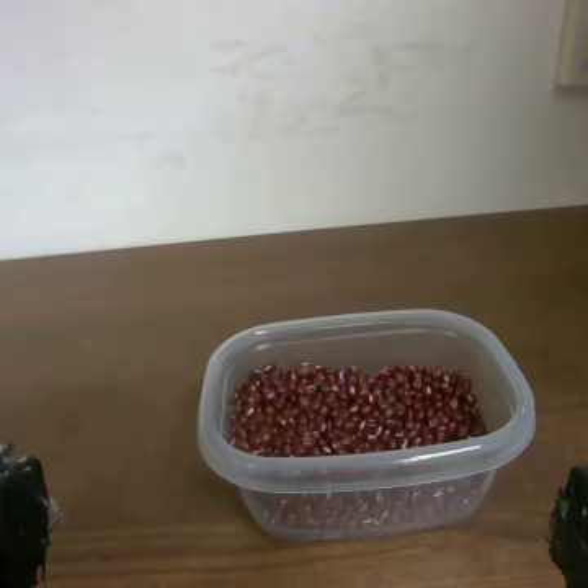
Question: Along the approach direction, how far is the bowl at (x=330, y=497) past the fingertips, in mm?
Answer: Estimated 107 mm.

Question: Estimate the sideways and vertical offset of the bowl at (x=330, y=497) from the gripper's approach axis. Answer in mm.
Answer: It's 9 mm to the right and 112 mm down.

